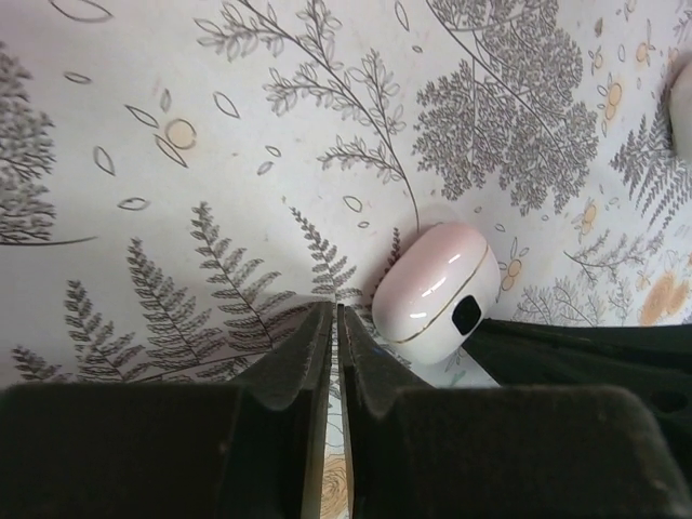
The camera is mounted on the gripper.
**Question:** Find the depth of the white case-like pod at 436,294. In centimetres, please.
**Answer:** 14.6 cm

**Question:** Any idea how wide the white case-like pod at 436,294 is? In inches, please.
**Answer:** 2.0 in

